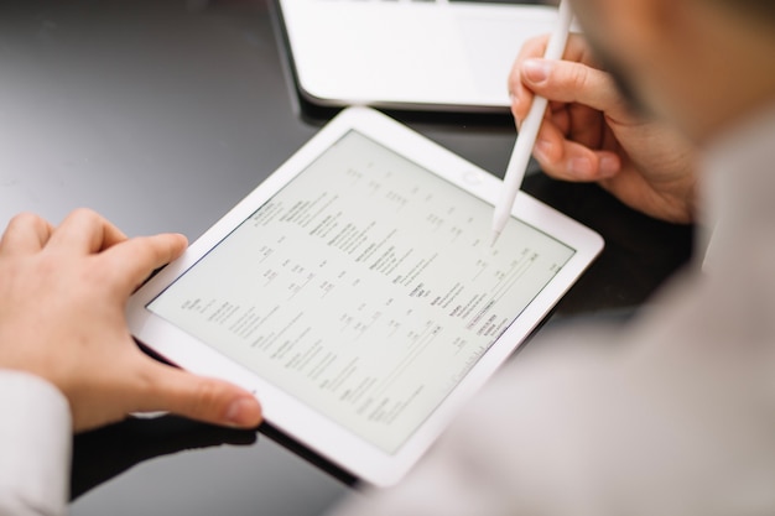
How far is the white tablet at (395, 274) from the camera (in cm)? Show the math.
Endpoints: (494, 175), (272, 427)
True size ≈ 23.4 cm
Size in pixels = √((494 - 272)² + (427 - 175)²) = 336 px
Focal length ≈ 870 px
Distance = focal length · true size / size in pixels = 870 · 23.4 / 336 = 60.6 cm
